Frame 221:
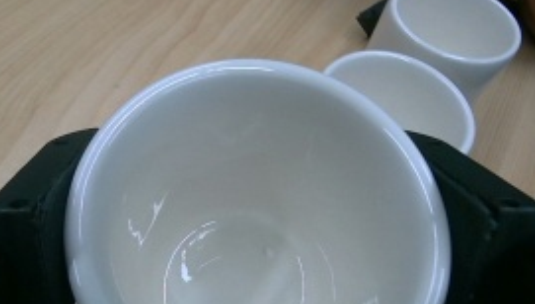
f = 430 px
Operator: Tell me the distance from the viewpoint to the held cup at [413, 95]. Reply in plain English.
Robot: The estimated depth of the held cup at [413, 95] from the camera is 19.7 cm.
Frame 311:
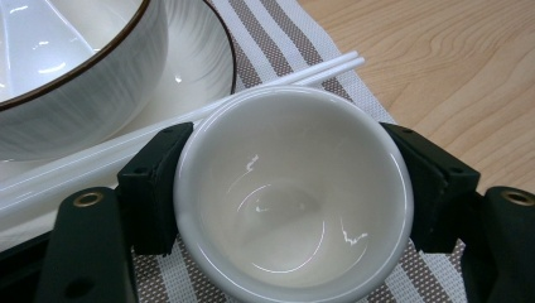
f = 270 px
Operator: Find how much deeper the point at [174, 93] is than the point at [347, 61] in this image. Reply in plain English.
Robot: Taking the point at [347, 61] as the reference, the point at [174, 93] is farther away by 2.4 cm.
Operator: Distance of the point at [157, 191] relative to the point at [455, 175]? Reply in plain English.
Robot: Between the point at [455, 175] and the point at [157, 191], the distance is 7.9 cm.
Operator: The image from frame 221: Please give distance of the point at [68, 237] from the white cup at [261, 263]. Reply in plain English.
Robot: Between the point at [68, 237] and the white cup at [261, 263], the distance is 4.6 cm.
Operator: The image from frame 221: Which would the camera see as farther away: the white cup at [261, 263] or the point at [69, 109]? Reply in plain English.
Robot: Comparing the point at [69, 109] and the white cup at [261, 263], the more distant object is the point at [69, 109].
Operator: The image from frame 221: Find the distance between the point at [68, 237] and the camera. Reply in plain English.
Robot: The distance between the lens and the point at [68, 237] is 7.5 cm.
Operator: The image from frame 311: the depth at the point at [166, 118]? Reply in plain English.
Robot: Relative to the camera, the point at [166, 118] sits at a depth of 15.7 cm.
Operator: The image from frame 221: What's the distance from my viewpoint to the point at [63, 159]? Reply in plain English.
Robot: The distance from the camera to the point at [63, 159] is 8.5 cm.
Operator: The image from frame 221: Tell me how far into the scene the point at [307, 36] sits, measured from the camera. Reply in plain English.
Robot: Looking through the camera, the point at [307, 36] is about 30.1 cm away.
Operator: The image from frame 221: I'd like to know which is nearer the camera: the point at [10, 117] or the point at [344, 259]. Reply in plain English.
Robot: Weighing the point at [10, 117] against the point at [344, 259] for camera distance, the nearer is the point at [344, 259].
